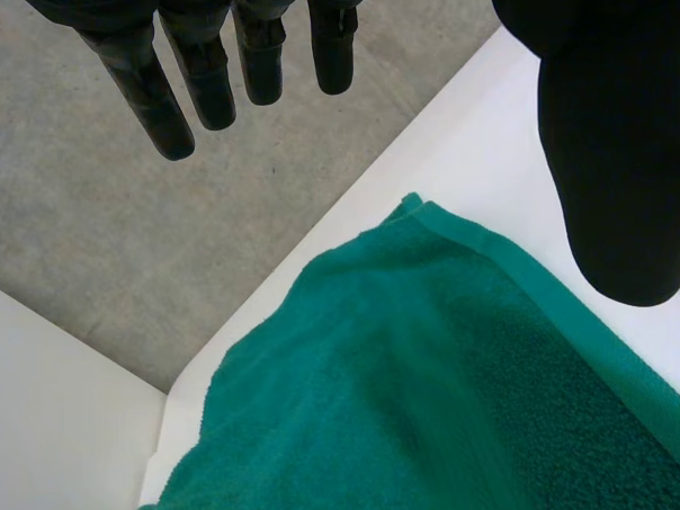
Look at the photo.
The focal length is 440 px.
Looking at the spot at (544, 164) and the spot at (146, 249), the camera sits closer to the spot at (544, 164).
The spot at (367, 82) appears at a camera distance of 64.5cm.
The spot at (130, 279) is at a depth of 62.3cm.
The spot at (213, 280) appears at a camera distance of 65.4cm.
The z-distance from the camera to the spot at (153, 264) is 62.6cm.
